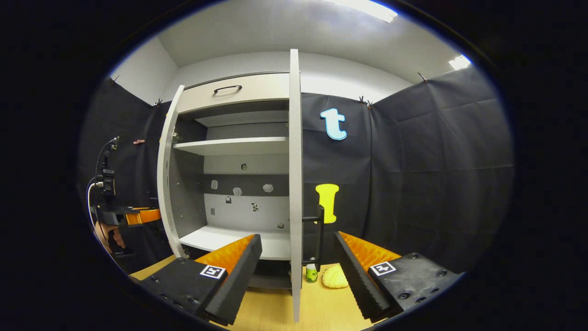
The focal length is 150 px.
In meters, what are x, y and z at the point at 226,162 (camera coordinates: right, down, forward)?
(-0.188, -0.021, 0.372)

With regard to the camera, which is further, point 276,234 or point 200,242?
point 276,234

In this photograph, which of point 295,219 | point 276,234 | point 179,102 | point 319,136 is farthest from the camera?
point 319,136

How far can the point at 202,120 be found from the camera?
0.961 ft

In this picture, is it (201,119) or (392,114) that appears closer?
(201,119)

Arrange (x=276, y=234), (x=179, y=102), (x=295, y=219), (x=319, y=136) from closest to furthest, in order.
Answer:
(x=295, y=219) < (x=179, y=102) < (x=276, y=234) < (x=319, y=136)

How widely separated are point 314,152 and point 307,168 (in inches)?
2.59

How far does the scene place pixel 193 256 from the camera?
225mm

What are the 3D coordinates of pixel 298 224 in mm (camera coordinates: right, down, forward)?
(3, 43, 96)

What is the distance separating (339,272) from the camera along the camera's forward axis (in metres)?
0.241

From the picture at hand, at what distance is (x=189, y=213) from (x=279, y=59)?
3.040 feet

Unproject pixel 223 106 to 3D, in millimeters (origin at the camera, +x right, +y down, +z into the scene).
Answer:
(-135, -134, 232)

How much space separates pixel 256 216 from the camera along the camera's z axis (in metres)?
0.372

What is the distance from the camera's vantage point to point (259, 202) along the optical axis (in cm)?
37.5

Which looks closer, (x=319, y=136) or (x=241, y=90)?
(x=241, y=90)

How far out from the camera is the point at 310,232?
18.16 inches

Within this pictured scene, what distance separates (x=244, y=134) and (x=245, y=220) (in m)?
0.271

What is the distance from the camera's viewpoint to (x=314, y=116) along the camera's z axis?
50.3cm

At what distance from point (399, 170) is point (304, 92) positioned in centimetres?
50.6

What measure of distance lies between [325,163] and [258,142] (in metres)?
0.298

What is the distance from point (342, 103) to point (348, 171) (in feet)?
1.059

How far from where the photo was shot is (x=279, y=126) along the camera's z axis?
1.232 ft

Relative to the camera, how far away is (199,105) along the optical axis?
22.0 centimetres
